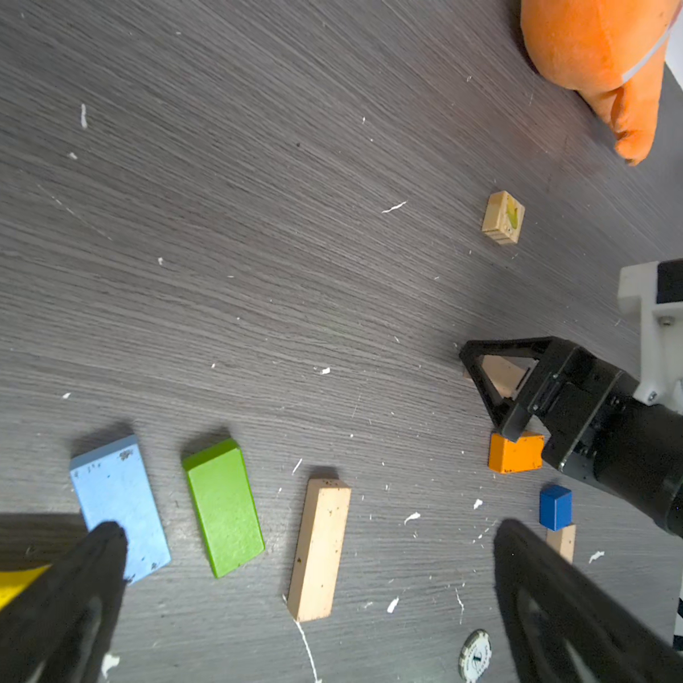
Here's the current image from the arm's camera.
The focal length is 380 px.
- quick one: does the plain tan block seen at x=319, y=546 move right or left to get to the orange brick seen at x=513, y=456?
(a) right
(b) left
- a
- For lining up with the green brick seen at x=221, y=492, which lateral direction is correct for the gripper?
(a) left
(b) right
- a
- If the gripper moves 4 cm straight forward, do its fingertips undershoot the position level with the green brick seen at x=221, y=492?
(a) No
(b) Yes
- b
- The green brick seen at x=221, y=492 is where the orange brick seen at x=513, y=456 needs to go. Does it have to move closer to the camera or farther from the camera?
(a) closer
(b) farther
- a
